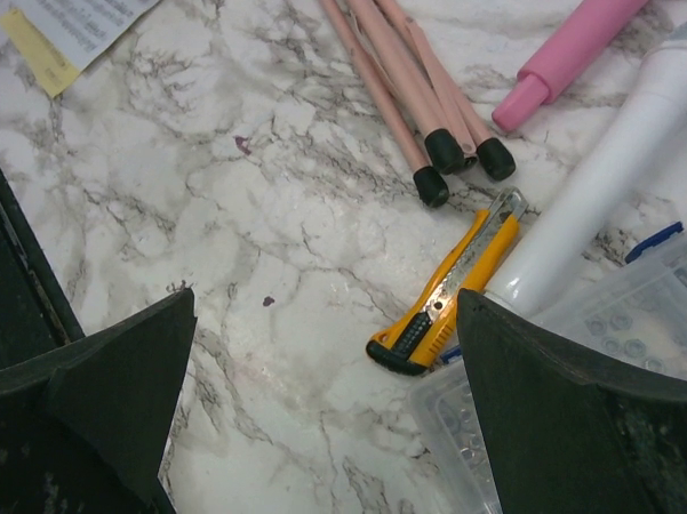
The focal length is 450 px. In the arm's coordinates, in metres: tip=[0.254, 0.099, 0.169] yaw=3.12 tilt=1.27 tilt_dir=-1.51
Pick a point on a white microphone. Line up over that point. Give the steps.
White microphone: at (612, 183)
Where the gripper would land: (398, 358)
Offset right in the picture ≈ 0.134 m
Offset up in the picture ≈ 0.088 m
Picture right, in the arm's axes = (cos(yaw), sin(yaw)) = (cos(3.12), sin(3.12)) = (-1.000, 0.022)
Picture up, in the arm's axes = (-sin(yaw), cos(yaw)) = (-0.022, -1.000)
Move = offset right × picture right + offset up × picture up = 0.134 × (-1.000, 0.022) + 0.088 × (-0.022, -1.000) = (-0.136, -0.085) m
Goal = tip + move = (0.254, 0.099) + (-0.136, -0.085) = (0.118, 0.014) m
Distance to move = √((-0.136)² + (-0.085)²) = 0.160 m
Lined up before moving (within 0.02 m)? 0.160 ≥ 0.02, so no
